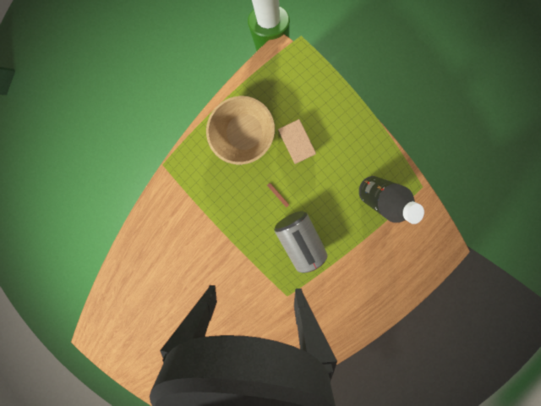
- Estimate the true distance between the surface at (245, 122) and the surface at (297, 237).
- 25cm
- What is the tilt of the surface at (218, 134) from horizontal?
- 65 deg
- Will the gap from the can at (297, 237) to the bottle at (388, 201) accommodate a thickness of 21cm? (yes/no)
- No
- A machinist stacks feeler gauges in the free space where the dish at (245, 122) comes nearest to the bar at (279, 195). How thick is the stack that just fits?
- 7cm
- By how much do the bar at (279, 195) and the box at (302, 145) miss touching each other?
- 7cm
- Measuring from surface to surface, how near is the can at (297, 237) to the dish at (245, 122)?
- 13cm
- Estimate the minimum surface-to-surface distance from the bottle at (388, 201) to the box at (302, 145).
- 12cm
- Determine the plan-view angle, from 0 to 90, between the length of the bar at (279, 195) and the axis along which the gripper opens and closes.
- 47 deg
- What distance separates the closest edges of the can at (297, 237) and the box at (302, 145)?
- 10cm
